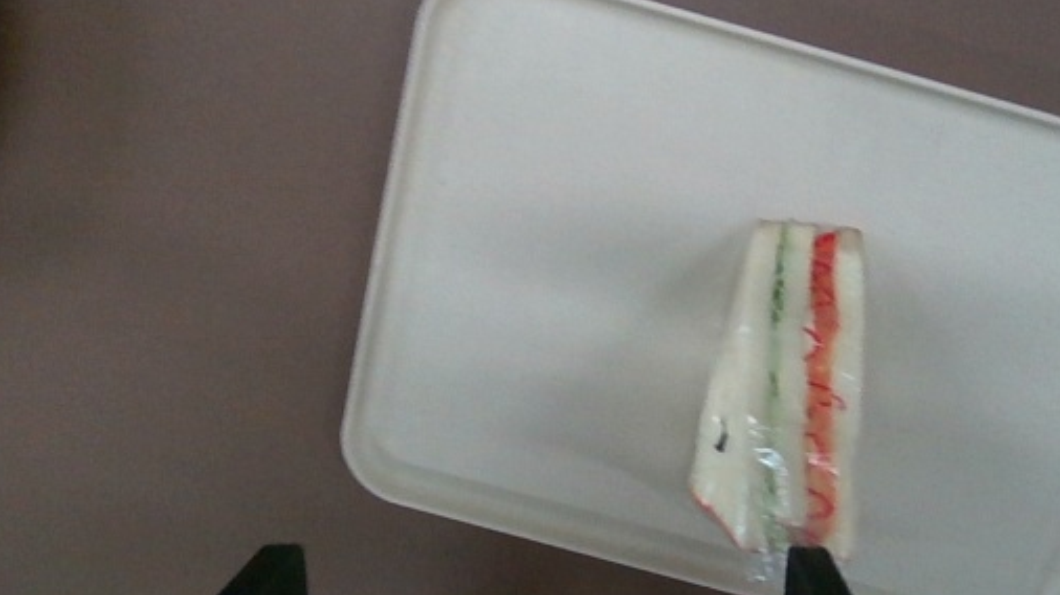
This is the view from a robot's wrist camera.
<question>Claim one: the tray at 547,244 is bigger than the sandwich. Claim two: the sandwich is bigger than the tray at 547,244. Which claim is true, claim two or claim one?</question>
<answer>claim one</answer>
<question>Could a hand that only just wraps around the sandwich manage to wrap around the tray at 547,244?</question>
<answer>no</answer>
